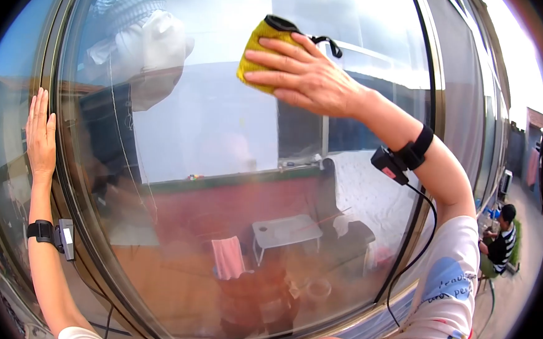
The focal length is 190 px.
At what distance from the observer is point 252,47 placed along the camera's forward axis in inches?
8.37

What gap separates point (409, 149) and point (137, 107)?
0.59m

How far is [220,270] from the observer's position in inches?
45.30

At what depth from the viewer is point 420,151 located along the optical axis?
0.629 feet

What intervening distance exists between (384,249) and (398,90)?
1.94 meters

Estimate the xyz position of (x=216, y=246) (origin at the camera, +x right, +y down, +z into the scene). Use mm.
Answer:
(-355, 503, 1143)

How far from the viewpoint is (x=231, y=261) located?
117.9cm

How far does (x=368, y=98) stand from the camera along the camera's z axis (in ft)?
0.71

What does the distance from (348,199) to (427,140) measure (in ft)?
5.21

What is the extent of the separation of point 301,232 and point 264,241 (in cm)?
34.1

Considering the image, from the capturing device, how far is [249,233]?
5.237 feet

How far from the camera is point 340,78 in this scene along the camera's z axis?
0.23m

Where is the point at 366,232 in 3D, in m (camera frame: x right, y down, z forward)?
(0.715, 0.467, 1.248)

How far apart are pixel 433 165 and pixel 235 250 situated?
4.076 feet

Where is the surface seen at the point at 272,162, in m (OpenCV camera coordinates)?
(0.007, -0.058, 1.631)

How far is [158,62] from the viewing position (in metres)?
0.29

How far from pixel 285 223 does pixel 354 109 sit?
1.50 meters

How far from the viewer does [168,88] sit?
399 mm
